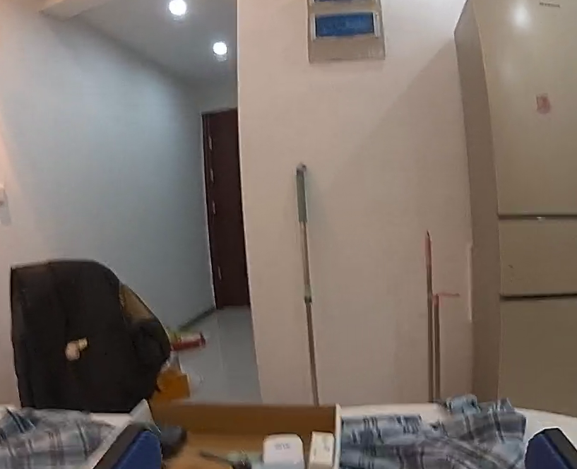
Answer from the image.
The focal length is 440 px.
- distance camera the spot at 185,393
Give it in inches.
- 92.1 in.
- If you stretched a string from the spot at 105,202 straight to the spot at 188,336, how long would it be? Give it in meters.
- 1.322 m.
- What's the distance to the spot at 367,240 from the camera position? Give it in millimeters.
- 1760 mm.
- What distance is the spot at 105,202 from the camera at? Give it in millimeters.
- 2900 mm.
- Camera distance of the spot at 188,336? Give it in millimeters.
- 3498 mm.
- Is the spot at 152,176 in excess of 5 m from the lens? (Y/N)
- N.
